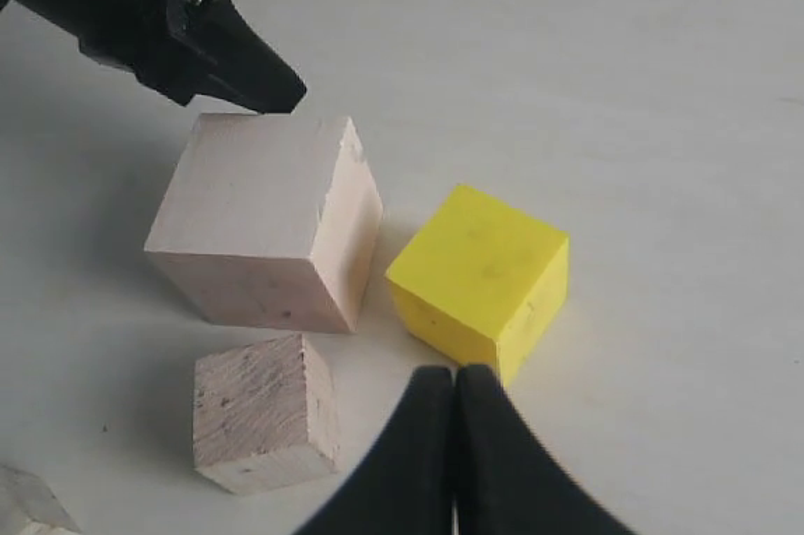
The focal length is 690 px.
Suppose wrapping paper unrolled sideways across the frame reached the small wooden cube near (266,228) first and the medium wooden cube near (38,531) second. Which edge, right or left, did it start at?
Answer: right
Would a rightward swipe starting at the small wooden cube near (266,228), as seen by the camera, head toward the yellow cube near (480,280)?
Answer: yes
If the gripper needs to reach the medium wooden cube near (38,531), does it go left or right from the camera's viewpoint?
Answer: left
